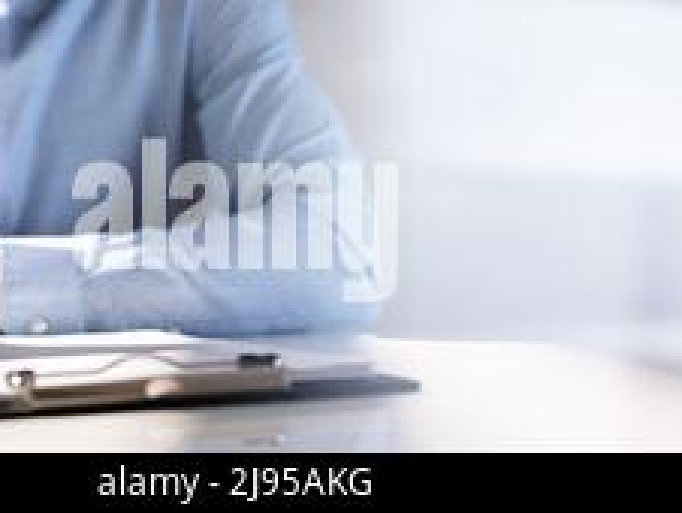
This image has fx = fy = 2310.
the metal clip on clipboard at (146,381) distance from lens (mm) ... 942
the clipboard at (70,375) depth (mm) ... 950
physical length of the metal clip on clipboard at (146,381) (mm) ... 111
estimated 3D distance, the metal clip on clipboard at (146,381) to the clipboard at (70,375) (mm) ... 32
